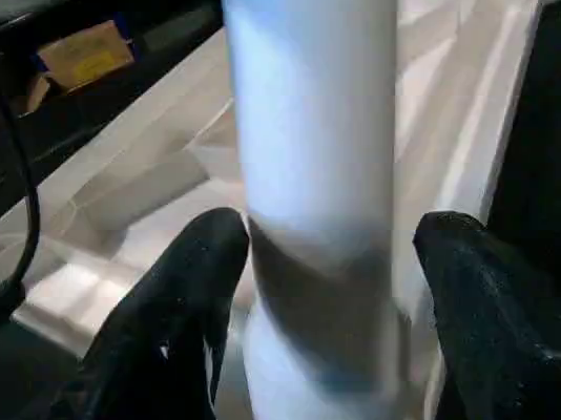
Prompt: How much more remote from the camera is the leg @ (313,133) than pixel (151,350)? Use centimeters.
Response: 2.4

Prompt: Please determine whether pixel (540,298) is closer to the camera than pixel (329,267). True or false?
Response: true

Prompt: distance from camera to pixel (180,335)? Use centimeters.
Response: 7.0

